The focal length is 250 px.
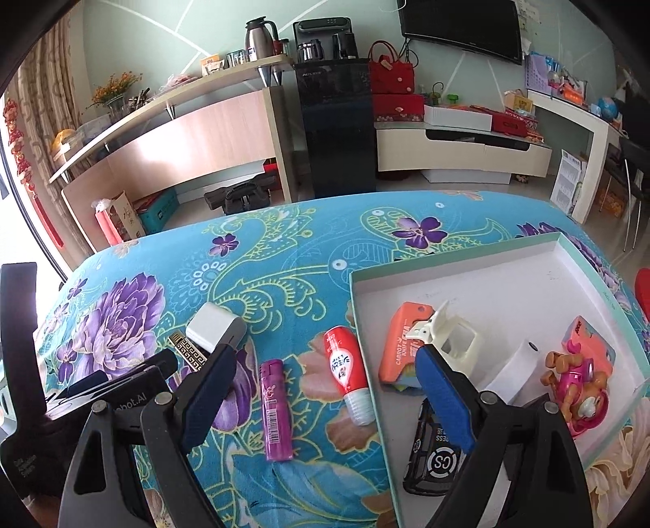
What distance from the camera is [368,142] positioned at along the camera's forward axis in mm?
1038

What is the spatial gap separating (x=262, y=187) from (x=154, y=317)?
3.467ft

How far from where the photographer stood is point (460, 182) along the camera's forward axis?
1.248m

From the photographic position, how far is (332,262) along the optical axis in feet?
0.858

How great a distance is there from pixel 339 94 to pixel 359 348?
3.591 ft

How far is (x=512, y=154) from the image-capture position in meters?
1.036

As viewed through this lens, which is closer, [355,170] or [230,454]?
[230,454]

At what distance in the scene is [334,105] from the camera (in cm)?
90.3

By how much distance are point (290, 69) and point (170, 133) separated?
0.743m

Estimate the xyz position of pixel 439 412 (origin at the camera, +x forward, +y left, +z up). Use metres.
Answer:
(0.080, -0.045, -0.052)

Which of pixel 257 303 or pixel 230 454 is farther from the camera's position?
pixel 257 303

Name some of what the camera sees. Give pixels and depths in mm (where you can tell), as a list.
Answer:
- tall black water dispenser (334, 121)
- dark wall television (459, 29)
- steel thermos jug (260, 34)
- long wooden counter (195, 142): 1091 mm

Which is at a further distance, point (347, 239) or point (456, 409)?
point (347, 239)

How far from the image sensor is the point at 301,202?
14.04 inches

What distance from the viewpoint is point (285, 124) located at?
99.7 centimetres

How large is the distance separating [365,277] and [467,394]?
0.154 m

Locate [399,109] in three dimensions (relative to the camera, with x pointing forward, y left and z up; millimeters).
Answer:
(1070, -406, 919)

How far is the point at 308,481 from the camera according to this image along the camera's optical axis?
12.4 cm
